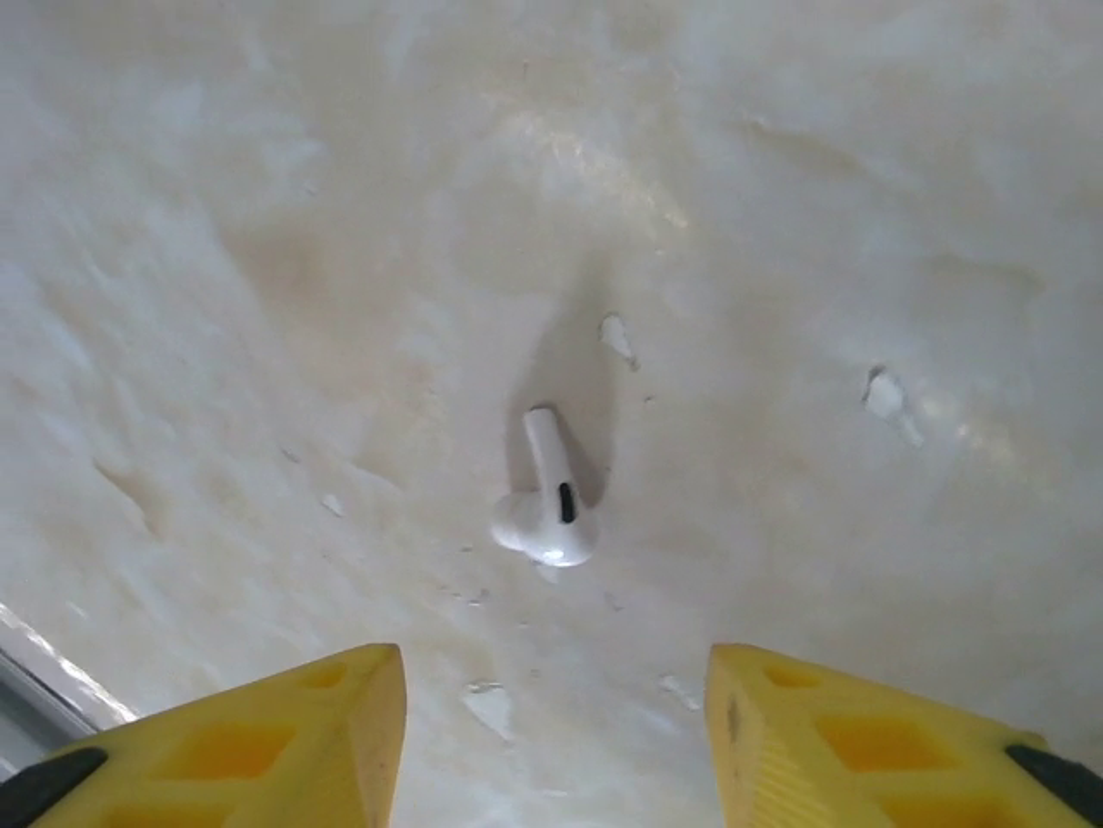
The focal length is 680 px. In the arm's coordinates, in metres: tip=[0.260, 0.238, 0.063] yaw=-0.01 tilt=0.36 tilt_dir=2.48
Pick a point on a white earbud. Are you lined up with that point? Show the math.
White earbud: at (545, 525)
Going straight down, the gripper lands at: (628, 529)
Gap right in the picture ≈ -0.015 m
Gap up in the picture ≈ 0.004 m
Picture right, in the arm's axes = (cos(yaw), sin(yaw)) = (cos(-0.01), sin(-0.01)) = (1.000, -0.010)
Picture up, in the arm's axes = (-sin(yaw), cos(yaw)) = (0.010, 1.000)
Move = gap right · picture right + gap up · picture up = -0.015 · (1.000, -0.010) + 0.004 · (0.010, 1.000) = (-0.015, 0.004) m
Target = tip + move = (0.260, 0.238) + (-0.015, 0.004) = (0.245, 0.242) m
Distance to move = √((-0.015)² + 0.004²) = 0.016 m
Lined up (within 0.02 m)? 0.016 < 0.02, so yes
